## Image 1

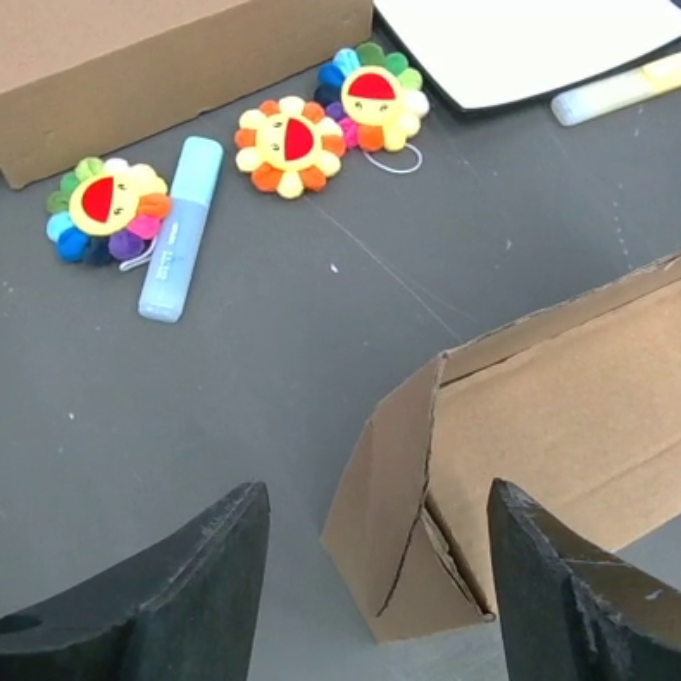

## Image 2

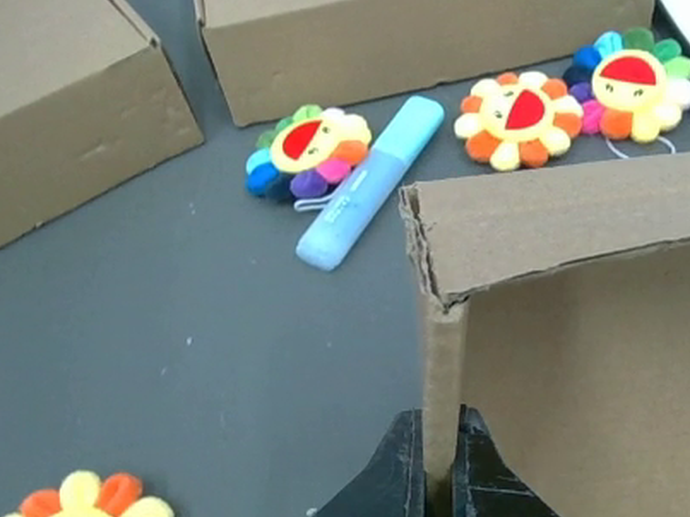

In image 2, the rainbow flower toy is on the right.
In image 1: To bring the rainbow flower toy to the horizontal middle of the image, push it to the right.
